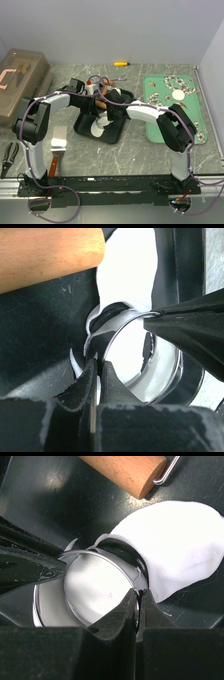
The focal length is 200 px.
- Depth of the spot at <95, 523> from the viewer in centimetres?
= 16.5
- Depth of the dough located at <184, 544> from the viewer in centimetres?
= 13.9
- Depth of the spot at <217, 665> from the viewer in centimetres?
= 2.7
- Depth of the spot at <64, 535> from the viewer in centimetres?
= 17.8
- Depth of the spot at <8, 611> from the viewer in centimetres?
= 22.5
